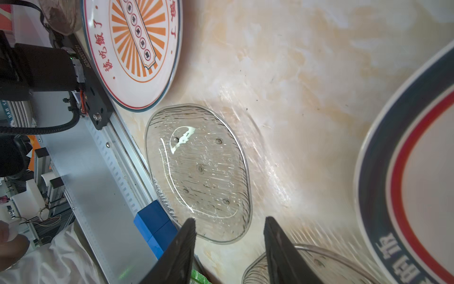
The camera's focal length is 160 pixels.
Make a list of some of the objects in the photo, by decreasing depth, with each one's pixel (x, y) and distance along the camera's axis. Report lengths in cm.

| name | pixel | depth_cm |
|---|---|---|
| blue block | [154, 225] | 23.8 |
| clear glass plate | [198, 166] | 19.3 |
| white plate | [134, 46] | 19.3 |
| clear glass plate | [330, 267] | 13.8 |

